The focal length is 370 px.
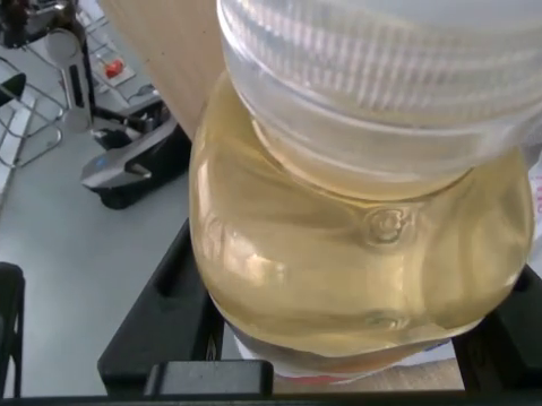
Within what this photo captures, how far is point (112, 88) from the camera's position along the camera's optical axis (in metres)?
2.651

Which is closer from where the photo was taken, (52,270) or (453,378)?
(453,378)

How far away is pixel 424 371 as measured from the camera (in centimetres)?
24.0

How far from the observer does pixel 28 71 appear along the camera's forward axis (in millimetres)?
2740

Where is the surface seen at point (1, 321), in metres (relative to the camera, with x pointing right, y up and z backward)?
(-0.321, -0.142, -0.460)

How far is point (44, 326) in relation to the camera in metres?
1.471

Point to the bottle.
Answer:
(367, 260)

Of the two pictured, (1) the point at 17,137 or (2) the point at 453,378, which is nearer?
(2) the point at 453,378

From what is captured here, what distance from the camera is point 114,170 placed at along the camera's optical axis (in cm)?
164.7

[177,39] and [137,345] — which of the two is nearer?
[137,345]

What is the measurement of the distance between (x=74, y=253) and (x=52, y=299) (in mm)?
223

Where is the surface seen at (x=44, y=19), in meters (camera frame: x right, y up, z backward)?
(-0.737, 0.601, -1.246)

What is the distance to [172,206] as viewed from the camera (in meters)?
1.696

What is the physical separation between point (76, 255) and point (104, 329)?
486mm

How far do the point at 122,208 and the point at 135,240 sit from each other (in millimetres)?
236

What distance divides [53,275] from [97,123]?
27.34 inches

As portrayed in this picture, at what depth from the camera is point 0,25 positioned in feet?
3.817

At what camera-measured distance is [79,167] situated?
2.233 metres
